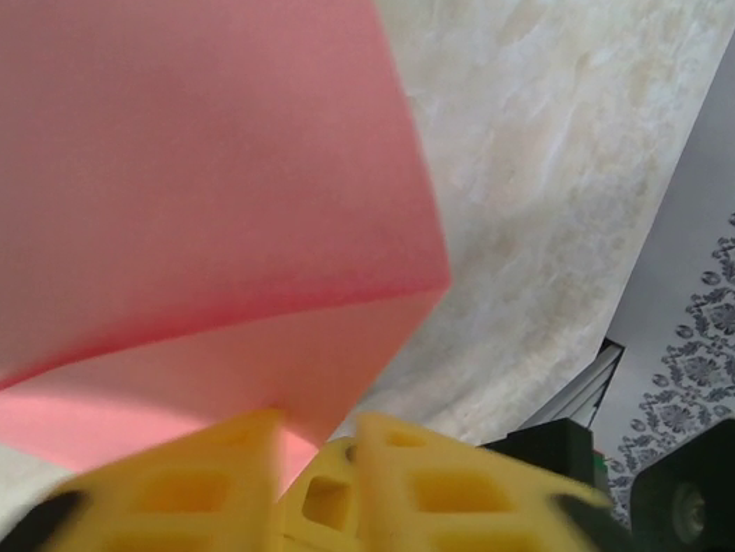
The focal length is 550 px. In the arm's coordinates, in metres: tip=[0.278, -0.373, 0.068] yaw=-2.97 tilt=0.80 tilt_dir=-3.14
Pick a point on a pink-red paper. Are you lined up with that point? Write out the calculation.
Pink-red paper: at (157, 217)
Going straight down, the gripper lands at: (193, 330)
Error right in the picture ≈ 0.001 m
Error up in the picture ≈ 0.024 m
Picture right, in the arm's axes = (cos(yaw), sin(yaw)) = (cos(-2.97), sin(-2.97)) = (-0.985, -0.171)
Picture up, in the arm's axes = (-sin(yaw), cos(yaw)) = (0.171, -0.985)
Move = error right * picture right + error up * picture up = 0.001 * (-0.985, -0.171) + 0.024 * (0.171, -0.985) = (0.003, -0.024) m
New position = tip + move = (0.278, -0.373) + (0.003, -0.024) = (0.281, -0.397) m
Length of the move = sqrt(0.003^2 + (-0.024)^2) = 0.024 m
Lined up (within 0.02 m)? 0.024 >= 0.02, so no
